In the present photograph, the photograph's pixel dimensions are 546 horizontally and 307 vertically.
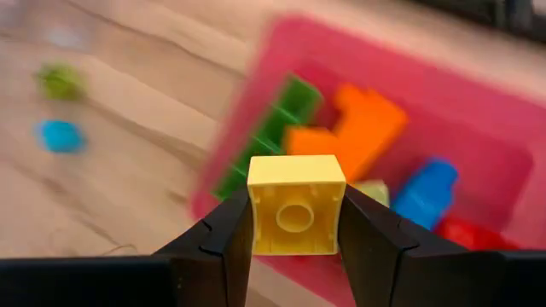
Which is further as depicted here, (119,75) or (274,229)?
(119,75)

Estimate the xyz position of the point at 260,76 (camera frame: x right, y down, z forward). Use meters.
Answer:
(-0.011, -0.079, 0.290)

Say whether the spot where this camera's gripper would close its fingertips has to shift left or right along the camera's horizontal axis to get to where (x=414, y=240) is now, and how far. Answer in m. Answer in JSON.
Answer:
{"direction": "right", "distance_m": 0.022}

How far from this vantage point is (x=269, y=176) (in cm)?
9.5

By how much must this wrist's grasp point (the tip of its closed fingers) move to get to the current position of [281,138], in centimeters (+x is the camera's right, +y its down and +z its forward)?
(-0.1, -3.0, 13.6)

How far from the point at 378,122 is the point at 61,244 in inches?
14.62

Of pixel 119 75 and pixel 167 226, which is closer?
pixel 167 226

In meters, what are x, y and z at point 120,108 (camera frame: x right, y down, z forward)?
(-0.175, -0.051, 0.320)

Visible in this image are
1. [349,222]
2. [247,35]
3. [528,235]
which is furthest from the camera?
[247,35]

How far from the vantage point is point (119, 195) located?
312mm

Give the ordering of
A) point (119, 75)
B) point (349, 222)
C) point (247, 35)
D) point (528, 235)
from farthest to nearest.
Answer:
point (119, 75) > point (247, 35) > point (528, 235) > point (349, 222)

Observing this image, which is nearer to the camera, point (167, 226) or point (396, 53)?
point (396, 53)

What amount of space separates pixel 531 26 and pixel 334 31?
159mm

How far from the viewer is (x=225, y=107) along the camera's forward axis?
295 millimetres

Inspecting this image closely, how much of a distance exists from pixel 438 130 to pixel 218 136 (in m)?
0.213

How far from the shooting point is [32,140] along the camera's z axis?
0.342m

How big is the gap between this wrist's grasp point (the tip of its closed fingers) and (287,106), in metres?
0.149

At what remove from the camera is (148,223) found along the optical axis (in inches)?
11.88

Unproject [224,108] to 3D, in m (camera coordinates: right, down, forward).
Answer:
(-0.050, -0.046, 0.295)

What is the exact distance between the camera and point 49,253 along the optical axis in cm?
32.4

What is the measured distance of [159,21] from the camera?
1.048ft

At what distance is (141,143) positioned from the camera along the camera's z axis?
0.311 meters

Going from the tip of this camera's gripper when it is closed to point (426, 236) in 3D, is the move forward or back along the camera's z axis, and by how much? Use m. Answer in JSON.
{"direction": "back", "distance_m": 0.045}

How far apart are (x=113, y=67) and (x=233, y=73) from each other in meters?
0.151

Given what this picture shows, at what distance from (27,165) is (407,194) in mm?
429

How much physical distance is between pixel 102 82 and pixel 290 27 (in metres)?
0.230

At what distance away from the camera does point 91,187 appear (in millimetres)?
320
